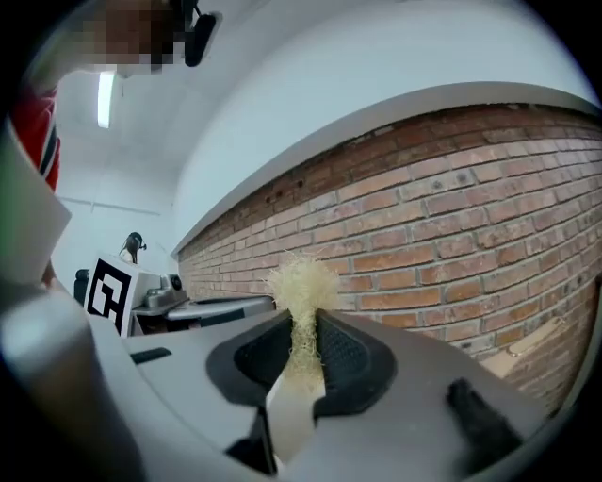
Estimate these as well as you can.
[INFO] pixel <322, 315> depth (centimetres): 9.2
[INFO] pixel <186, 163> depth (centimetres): 169.4
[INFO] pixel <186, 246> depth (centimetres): 160.7
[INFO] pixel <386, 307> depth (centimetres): 35.3
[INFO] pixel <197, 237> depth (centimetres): 130.6
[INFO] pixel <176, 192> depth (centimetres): 184.8
